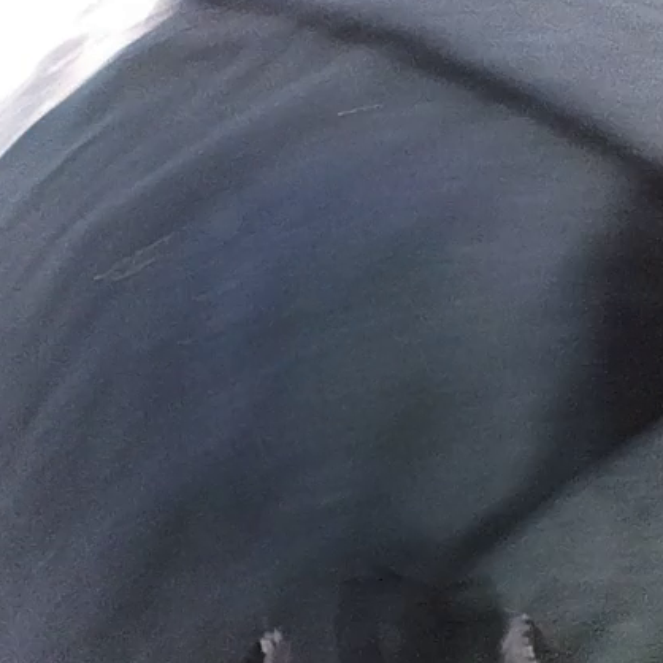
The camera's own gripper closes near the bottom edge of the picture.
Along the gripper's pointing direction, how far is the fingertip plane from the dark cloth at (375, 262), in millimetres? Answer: 66 mm forward.
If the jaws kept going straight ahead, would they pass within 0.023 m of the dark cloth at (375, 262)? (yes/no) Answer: No.
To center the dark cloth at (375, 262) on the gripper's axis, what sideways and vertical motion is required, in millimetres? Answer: 6 mm left, 56 mm up.
